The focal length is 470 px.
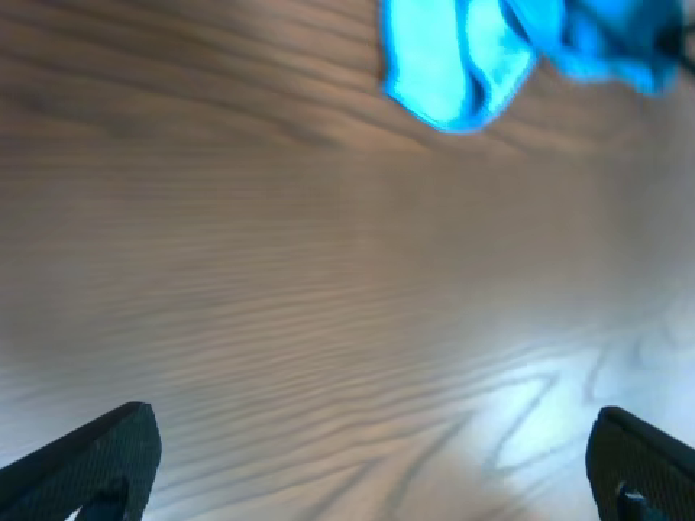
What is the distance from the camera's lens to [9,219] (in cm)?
17.7

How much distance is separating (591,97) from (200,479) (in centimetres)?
42.8

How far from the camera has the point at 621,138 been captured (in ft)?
1.464

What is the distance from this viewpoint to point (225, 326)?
0.223 metres

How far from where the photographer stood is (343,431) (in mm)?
261

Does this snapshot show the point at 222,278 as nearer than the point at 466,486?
Yes

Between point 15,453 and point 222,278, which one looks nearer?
point 15,453

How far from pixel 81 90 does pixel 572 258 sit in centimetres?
36.8

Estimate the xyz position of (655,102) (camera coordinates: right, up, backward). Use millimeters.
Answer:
(334, 172, -492)

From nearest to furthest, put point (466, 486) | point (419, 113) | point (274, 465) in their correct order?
point (274, 465)
point (419, 113)
point (466, 486)

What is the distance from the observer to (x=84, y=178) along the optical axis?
0.624ft

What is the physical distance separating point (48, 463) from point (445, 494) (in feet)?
0.947

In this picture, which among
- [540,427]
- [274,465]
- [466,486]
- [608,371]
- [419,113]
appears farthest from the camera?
[608,371]

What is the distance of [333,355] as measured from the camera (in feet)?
0.844

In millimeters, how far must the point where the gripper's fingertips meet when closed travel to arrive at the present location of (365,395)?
180

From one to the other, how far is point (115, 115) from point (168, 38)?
0.043 m

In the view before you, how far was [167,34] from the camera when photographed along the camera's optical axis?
20.8cm

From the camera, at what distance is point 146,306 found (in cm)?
20.3

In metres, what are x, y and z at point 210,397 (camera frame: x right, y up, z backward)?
(-0.063, -0.063, -0.219)

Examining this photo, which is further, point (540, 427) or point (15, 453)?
point (540, 427)

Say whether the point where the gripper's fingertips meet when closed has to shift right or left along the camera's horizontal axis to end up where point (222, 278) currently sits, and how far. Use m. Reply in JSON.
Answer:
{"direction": "left", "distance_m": 0.061}

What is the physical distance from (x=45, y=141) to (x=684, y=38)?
365 mm

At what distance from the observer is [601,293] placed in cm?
42.4

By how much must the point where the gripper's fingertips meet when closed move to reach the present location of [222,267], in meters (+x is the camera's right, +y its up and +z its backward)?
(-0.061, 0.031, -0.127)

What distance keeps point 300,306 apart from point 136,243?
0.084 meters

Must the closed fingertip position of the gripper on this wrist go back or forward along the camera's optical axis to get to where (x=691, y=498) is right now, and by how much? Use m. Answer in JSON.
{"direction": "back", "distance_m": 0.032}

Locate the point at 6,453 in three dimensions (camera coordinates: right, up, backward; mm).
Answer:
(-125, -71, -176)
